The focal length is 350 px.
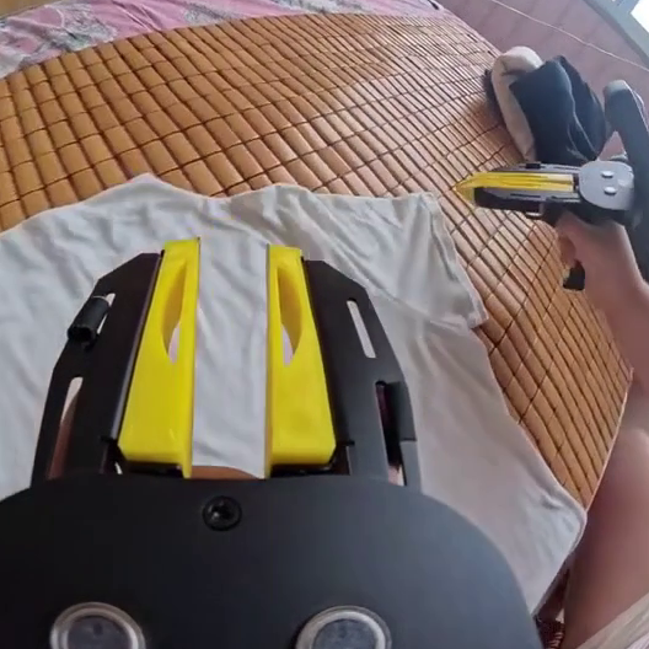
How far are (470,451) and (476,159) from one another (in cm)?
38.0

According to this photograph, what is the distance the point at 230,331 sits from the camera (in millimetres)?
247

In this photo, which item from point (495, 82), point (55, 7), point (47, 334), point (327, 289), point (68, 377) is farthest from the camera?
point (495, 82)

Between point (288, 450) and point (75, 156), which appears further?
point (75, 156)

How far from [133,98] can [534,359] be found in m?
0.504

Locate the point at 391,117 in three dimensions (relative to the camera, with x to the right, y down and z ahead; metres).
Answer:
(0.100, -0.258, 0.397)

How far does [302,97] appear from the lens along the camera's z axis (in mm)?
341

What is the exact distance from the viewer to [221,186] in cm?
26.7

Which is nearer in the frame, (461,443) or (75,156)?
(75,156)

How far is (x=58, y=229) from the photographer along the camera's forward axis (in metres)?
0.191

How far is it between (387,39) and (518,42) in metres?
1.039

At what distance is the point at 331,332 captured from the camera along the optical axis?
9.2cm

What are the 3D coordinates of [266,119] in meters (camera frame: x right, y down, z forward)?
(-0.052, -0.206, 0.307)

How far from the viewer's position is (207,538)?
4.9 centimetres

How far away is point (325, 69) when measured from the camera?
382mm

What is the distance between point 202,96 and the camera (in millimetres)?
285

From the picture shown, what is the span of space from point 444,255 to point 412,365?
121 mm

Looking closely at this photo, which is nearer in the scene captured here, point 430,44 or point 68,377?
point 68,377

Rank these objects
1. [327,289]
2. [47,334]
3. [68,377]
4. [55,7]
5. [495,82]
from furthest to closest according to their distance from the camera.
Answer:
[495,82]
[55,7]
[47,334]
[327,289]
[68,377]

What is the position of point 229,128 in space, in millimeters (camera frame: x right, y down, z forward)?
(-85, -186, 285)

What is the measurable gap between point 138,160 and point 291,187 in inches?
5.48

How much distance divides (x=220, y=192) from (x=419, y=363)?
0.227 meters

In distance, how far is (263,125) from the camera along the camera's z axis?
304 mm
